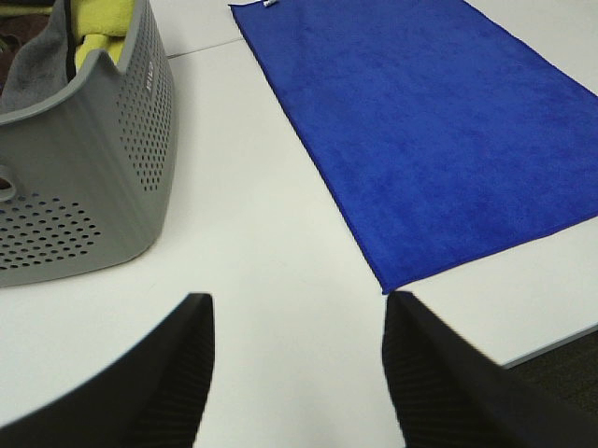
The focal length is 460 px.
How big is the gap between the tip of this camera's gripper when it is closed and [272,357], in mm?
271

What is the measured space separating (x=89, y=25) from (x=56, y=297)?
27.0 centimetres

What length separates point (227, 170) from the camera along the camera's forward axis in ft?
1.705

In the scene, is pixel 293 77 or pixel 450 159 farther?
pixel 293 77

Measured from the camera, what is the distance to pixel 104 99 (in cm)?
34.8

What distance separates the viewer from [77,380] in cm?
37.7

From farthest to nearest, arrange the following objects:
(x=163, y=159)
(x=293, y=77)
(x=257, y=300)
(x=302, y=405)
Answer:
(x=293, y=77)
(x=163, y=159)
(x=257, y=300)
(x=302, y=405)

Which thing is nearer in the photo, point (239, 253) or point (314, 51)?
point (239, 253)

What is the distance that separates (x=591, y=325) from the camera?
369mm

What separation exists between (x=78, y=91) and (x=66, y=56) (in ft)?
0.597

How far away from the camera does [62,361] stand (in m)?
0.389

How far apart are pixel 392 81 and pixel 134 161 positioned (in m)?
0.347

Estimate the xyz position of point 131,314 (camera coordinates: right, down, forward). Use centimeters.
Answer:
(-14.8, 9.8, 41.2)

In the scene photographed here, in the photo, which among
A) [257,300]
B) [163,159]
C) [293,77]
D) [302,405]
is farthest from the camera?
[293,77]

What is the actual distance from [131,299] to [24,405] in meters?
0.112

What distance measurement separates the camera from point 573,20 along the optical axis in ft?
2.129

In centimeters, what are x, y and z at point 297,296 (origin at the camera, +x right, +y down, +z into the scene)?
(0.0, 8.2, 40.8)

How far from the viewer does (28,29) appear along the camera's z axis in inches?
20.27

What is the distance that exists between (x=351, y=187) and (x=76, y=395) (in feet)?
1.397

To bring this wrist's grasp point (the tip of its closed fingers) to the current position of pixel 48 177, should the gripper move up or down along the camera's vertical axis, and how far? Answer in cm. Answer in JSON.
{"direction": "up", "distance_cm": 5.1}

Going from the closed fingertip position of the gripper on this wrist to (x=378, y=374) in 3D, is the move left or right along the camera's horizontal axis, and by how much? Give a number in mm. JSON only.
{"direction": "right", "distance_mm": 63}

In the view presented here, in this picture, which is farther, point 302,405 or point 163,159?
point 163,159

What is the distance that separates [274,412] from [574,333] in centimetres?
24.2

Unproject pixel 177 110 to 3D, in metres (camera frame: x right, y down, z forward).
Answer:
(-0.151, -0.118, 0.587)

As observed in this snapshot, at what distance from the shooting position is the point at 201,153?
1.779 ft

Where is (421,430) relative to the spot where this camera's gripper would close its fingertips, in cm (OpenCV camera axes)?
(2.5, 1.3, -2.8)

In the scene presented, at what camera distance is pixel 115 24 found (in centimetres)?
48.3
